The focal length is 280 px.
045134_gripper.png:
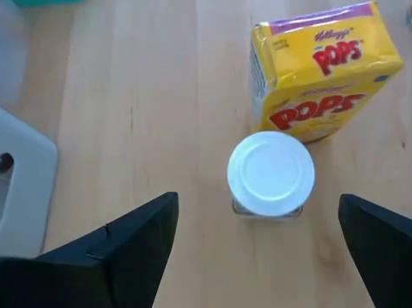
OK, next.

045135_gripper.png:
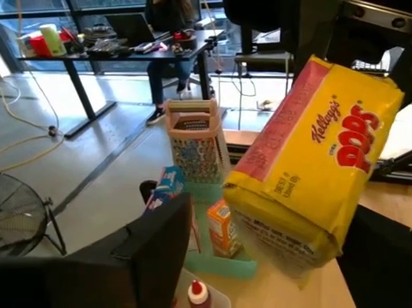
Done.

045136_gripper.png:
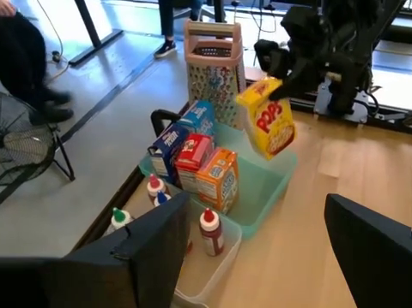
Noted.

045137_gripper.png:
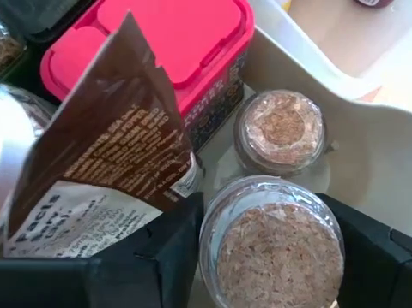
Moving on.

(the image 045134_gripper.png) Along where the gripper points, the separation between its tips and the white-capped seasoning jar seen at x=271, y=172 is 34 mm.
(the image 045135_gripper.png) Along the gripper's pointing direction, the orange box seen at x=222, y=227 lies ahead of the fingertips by 317 mm.
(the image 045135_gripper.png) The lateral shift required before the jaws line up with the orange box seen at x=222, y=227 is 27 mm left.
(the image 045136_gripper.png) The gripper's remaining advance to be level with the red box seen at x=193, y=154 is 332 mm.
